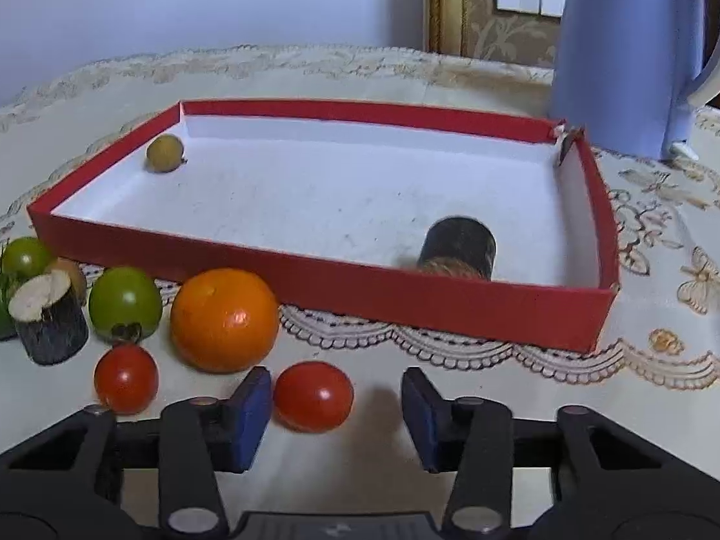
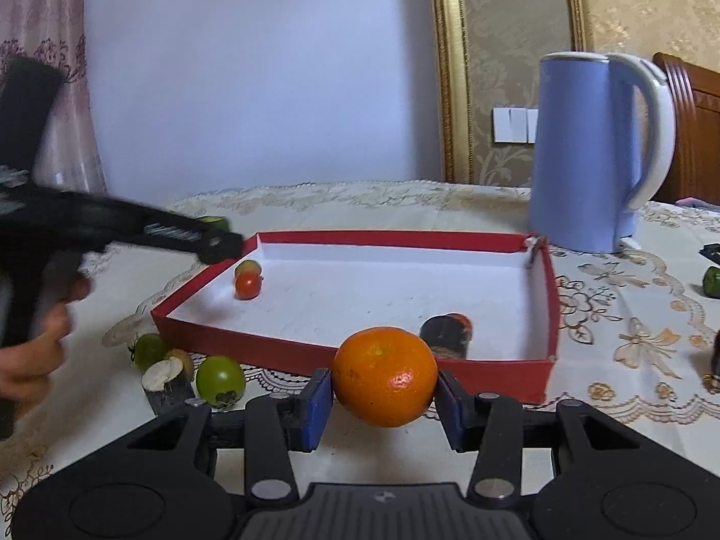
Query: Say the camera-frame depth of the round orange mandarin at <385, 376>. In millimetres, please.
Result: Somewhere near 123 mm.
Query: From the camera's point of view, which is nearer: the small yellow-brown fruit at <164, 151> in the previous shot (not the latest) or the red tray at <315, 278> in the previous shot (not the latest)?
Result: That would be the red tray.
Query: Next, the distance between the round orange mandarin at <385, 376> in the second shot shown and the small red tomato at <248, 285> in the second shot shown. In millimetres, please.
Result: Around 262 mm, point to point.
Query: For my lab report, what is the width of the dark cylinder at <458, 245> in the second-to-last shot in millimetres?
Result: About 32 mm, judging by the image.
